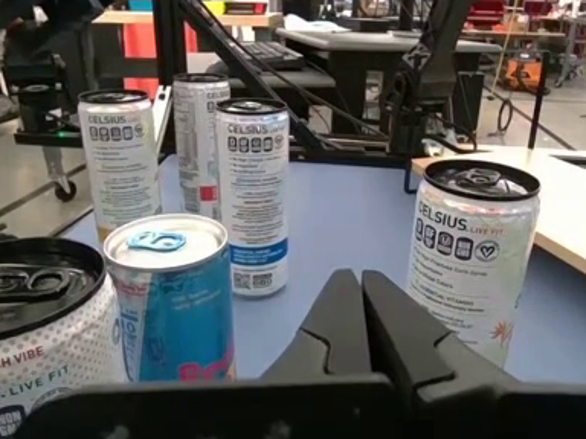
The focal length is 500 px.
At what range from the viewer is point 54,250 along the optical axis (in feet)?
0.548

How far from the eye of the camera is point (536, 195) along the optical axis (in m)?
0.221

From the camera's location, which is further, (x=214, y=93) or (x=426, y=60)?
(x=426, y=60)

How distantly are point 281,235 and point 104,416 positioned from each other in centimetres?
37.4

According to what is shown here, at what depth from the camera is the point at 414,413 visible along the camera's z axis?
0.065m

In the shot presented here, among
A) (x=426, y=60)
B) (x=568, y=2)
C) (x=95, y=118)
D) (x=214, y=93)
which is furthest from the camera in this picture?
(x=568, y=2)

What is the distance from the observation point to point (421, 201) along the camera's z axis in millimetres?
241

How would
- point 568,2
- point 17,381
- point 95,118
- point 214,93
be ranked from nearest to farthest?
point 17,381 → point 95,118 → point 214,93 → point 568,2

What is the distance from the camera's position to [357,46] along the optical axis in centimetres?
125.2

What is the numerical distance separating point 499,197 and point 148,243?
154 mm

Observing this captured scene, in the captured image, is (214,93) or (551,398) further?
(214,93)

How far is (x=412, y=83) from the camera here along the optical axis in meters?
0.715

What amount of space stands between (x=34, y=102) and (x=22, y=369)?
2.959 feet

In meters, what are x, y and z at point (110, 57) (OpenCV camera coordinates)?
(-1.190, -1.066, 3.279)

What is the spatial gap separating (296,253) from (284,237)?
109 mm

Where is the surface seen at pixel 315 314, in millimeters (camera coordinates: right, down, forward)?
(4, 16, 82)

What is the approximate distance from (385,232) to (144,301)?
41.2cm

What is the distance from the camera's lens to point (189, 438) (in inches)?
1.48

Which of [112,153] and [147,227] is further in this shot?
[112,153]

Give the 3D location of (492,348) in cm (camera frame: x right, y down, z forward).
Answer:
(10.3, 6.6, 25.3)

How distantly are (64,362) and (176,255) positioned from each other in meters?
0.073

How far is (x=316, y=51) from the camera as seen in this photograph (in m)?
1.471

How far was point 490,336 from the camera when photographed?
9.78 inches
